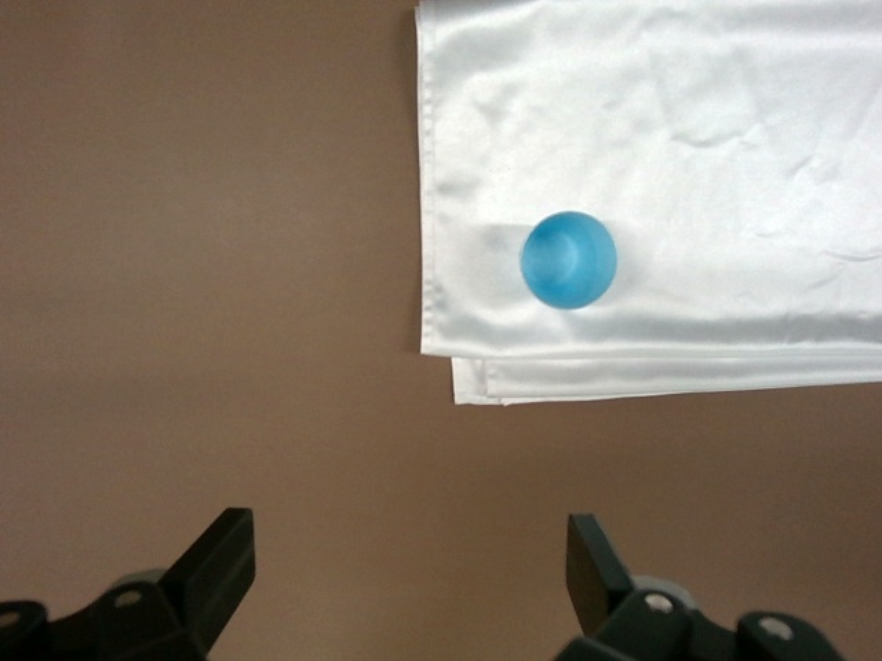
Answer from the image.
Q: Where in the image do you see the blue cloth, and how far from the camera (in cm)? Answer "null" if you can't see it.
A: null
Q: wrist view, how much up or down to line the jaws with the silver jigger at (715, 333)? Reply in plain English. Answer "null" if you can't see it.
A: null
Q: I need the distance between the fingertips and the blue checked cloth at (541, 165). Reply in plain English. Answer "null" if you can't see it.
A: null
